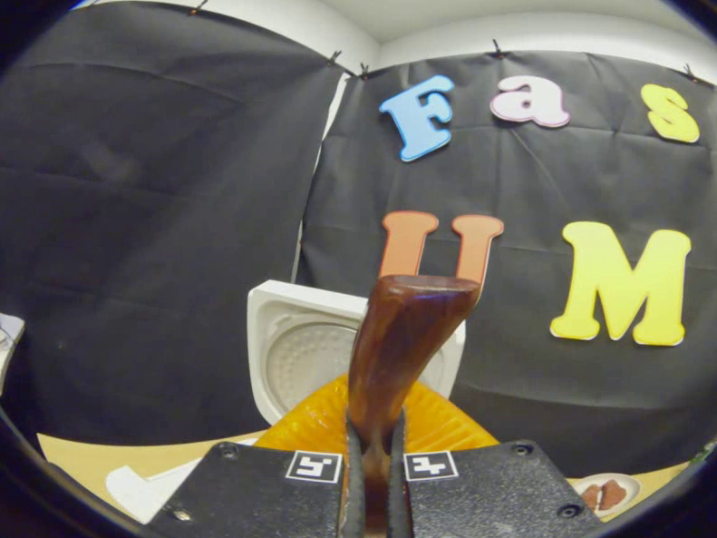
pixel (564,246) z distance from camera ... 55.2 centimeters.
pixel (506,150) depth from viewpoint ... 64.3 centimeters.
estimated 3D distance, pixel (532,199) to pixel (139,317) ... 116.1 centimeters.
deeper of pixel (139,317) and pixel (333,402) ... Pixel (139,317).
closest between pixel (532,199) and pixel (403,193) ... Pixel (532,199).
